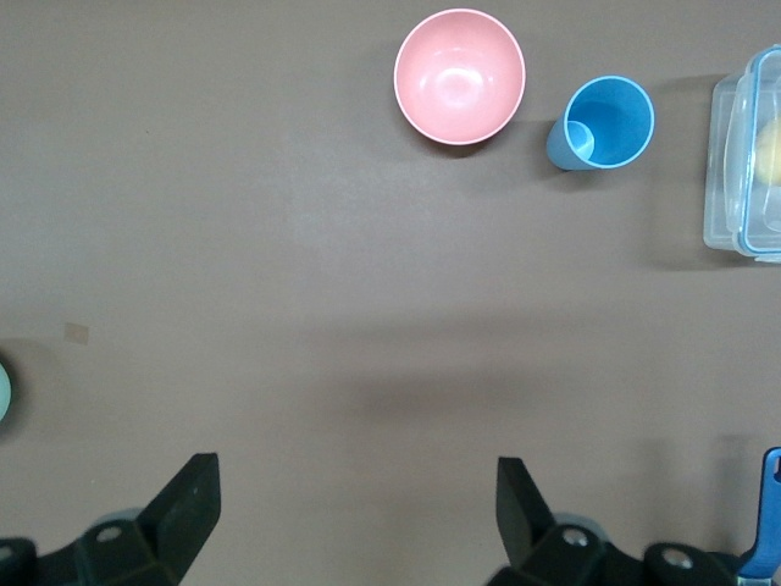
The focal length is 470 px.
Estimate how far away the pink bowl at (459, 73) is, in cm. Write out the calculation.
Actual size ≈ 13.5 cm
Edge pixels: (394, 76), (525, 76)
Apparent size = 525 - 394 = 131 px
Distance = focal length * actual size / apparent size = 470 * 13.5 / 131 = 48.4 cm
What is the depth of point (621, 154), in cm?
46.8
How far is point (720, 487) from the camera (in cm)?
58.0
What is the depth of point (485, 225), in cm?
55.4
